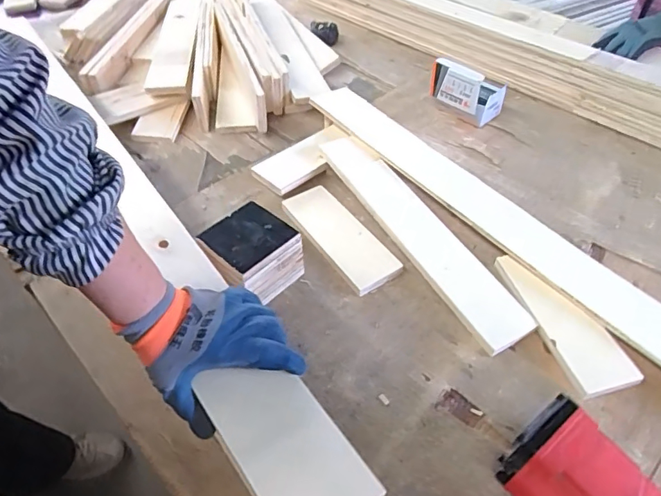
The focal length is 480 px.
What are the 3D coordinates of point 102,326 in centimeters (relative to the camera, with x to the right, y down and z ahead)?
(-27.7, 9.5, 59.7)

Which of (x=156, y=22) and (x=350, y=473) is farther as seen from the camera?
(x=156, y=22)

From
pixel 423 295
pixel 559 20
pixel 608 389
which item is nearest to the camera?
pixel 608 389

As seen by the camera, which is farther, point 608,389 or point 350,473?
point 608,389

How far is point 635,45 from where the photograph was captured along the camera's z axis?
3.048 ft

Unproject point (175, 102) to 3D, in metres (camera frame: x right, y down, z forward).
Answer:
(-0.280, -0.263, 0.875)

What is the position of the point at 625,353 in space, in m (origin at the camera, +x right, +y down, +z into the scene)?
(0.324, 0.115, 0.519)

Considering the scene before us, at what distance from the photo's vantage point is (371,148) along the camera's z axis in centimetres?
74.8

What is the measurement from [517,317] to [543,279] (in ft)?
0.239

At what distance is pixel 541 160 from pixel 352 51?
1.661 feet

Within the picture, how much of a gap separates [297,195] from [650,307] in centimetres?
48.2

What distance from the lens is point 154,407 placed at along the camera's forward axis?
51.4cm

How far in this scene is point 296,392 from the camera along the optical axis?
42.8 cm

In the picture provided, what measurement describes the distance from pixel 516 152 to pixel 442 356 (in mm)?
423

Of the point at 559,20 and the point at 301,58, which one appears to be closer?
the point at 301,58

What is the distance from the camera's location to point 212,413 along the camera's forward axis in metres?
0.423

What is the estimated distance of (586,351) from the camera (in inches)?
20.63

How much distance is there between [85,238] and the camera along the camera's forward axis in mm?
375

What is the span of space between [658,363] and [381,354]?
29.9 centimetres

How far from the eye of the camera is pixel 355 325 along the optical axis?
0.572 m

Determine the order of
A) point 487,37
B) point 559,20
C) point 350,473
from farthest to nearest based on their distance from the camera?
point 559,20, point 487,37, point 350,473

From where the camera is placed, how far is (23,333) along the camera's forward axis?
56.75 inches

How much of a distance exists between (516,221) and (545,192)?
116 mm
